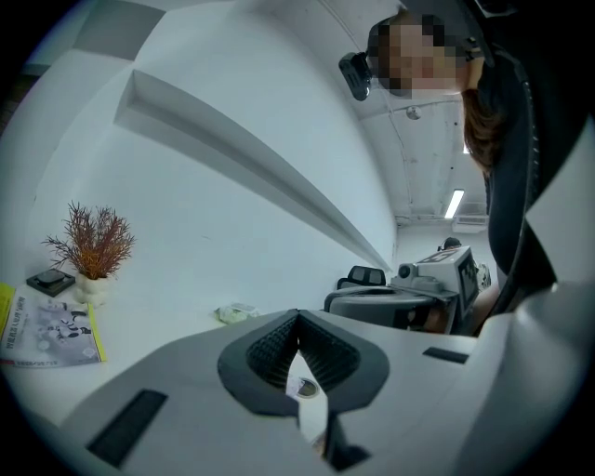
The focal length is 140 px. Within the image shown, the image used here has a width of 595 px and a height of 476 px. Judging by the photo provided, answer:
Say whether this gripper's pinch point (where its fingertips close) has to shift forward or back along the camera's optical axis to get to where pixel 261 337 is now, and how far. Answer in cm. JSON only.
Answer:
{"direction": "back", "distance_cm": 4.3}

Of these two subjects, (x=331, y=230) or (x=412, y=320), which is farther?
(x=331, y=230)

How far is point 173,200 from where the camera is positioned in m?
0.435

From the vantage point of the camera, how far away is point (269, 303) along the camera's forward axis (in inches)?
30.48

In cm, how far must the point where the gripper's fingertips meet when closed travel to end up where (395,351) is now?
7.5

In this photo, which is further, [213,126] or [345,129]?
[345,129]

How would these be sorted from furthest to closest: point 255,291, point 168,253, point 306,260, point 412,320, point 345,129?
1. point 345,129
2. point 306,260
3. point 255,291
4. point 168,253
5. point 412,320

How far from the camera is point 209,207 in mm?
545

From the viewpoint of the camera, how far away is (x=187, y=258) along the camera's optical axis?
0.477 metres

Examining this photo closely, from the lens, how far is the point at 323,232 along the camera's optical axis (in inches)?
47.50

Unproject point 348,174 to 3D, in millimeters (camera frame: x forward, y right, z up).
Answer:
(1195, 471, 607)

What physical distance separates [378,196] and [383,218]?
454 mm

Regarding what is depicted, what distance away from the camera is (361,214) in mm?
1426

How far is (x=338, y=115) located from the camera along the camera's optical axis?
1.131 meters

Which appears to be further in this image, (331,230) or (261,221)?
(331,230)

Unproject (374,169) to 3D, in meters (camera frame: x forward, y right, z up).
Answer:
(2.017, 1.271, 1.158)

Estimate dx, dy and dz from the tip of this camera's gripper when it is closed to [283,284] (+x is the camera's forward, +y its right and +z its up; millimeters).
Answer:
(748, -98, -234)

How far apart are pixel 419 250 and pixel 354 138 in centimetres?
384.8

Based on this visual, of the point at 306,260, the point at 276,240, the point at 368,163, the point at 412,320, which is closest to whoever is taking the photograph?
the point at 412,320

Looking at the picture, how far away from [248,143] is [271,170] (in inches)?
8.24

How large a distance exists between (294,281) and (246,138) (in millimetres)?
865

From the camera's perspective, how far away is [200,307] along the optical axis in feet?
1.620

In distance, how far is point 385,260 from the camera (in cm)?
262.3

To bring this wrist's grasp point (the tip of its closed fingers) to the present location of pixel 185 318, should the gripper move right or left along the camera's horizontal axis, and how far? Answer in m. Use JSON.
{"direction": "left", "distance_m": 0.399}

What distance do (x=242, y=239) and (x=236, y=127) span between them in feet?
1.660

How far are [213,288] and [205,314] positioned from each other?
0.410 ft

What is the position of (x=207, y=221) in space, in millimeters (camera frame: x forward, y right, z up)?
(542, -385, 76)
